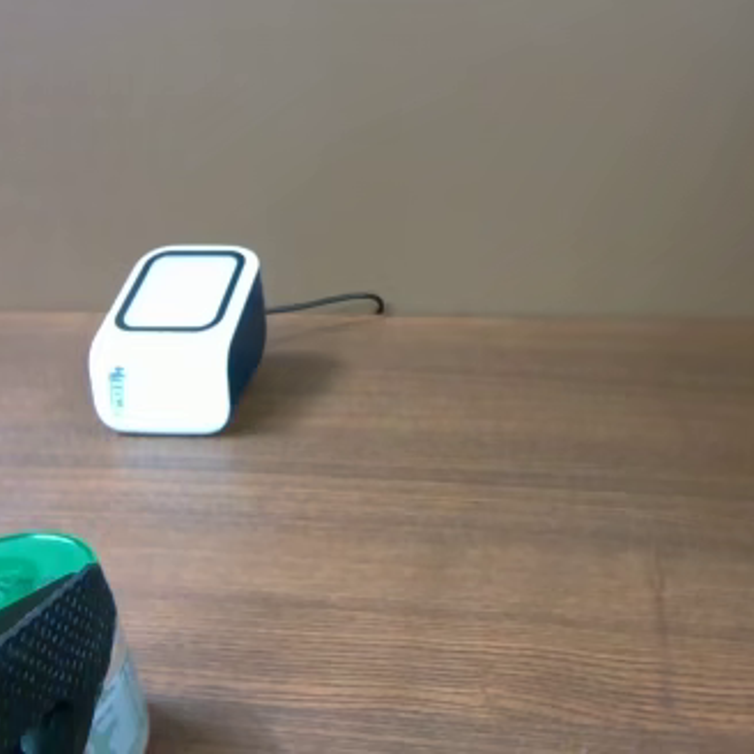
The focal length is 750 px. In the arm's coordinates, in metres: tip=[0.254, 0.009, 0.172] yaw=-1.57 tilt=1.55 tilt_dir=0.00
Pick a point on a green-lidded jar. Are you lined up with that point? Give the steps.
Green-lidded jar: pixel (14, 562)
Going straight down, the gripper lands: below the picture
Error right in the picture ≈ -0.158 m
Error up in the picture ≈ 0.123 m
Picture right, in the arm's axes = (cos(yaw), sin(yaw)) = (cos(-1.57), sin(-1.57)) = (0.001, -1.000)
Picture up, in the arm's axes = (-sin(yaw), cos(yaw)) = (1.000, 0.001)
Move = error right × picture right + error up × picture up = -0.158 × (0.001, -1.000) + 0.123 × (1.000, 0.001) = (0.123, 0.158) m
Target = tip + move = (0.254, 0.009) + (0.123, 0.158) = (0.377, 0.167) m
Distance to move = √(0.123² + 0.158²) = 0.200 m
Lined up (within 0.02 m)? 0.200 ≥ 0.02, so no
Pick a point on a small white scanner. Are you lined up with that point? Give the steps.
Small white scanner: pixel (180, 339)
Going straight down, the gripper lands: below the picture
Error right in the picture ≈ -0.186 m
Error up in the picture ≈ 0.348 m
Picture right, in the arm's axes = (cos(yaw), sin(yaw)) = (cos(-1.57), sin(-1.57)) = (0.001, -1.000)
Picture up, in the arm's axes = (-sin(yaw), cos(yaw)) = (1.000, 0.001)
Move = error right × picture right + error up × picture up = -0.186 × (0.001, -1.000) + 0.348 × (1.000, 0.001) = (0.348, 0.186) m
Target = tip + move = (0.254, 0.009) + (0.348, 0.186) = (0.602, 0.195) m
Distance to move = √(0.348² + 0.186²) = 0.395 m
Lined up (within 0.02 m)? 0.395 ≥ 0.02, so no
